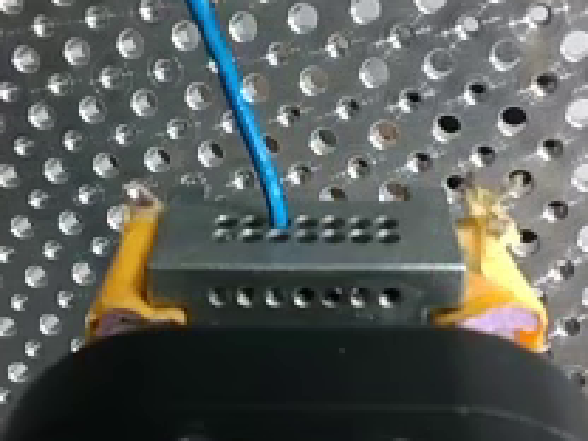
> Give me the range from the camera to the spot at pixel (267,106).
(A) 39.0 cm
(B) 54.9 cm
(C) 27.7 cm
(C) 27.7 cm
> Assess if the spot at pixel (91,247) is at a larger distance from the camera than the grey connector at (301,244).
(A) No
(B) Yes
(B) Yes
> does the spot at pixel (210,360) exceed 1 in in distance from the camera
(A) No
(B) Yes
(B) Yes
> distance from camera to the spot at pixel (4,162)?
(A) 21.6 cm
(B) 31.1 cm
(B) 31.1 cm
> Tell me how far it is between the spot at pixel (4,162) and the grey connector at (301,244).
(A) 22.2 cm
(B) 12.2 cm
(A) 22.2 cm
